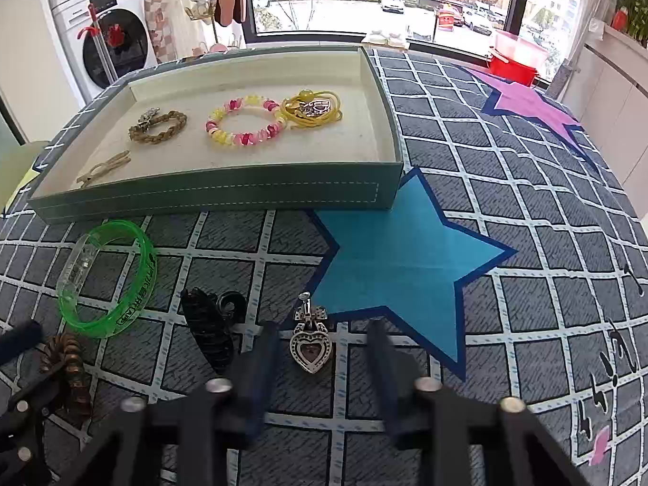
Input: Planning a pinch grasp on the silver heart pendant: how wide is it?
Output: The silver heart pendant is roughly 1.5cm across.
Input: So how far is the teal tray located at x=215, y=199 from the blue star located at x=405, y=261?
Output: From the teal tray to the blue star located at x=405, y=261 it is 11.0cm.
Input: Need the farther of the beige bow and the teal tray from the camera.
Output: Measured from the camera, the farther of the beige bow and the teal tray is the beige bow.
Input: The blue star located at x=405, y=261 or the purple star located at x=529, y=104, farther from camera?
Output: From the camera's viewpoint, the farther of the blue star located at x=405, y=261 and the purple star located at x=529, y=104 is the purple star.
